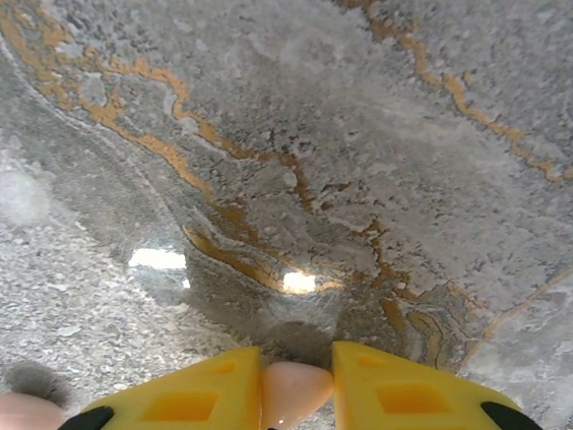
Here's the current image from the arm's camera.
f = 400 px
Estimate the distance from the camera to the pale pink earbud at 293,389. (in centimeters) No need to be exact. Number only.
Answer:
9
Report the depth value at the surface at 496,171. (in centimeters) No need to be exact. Number only.
Answer:
7
In this picture, how far from the camera is the surface at 255,261 (centimeters)? No need to be exact. Number only.
Answer:
8
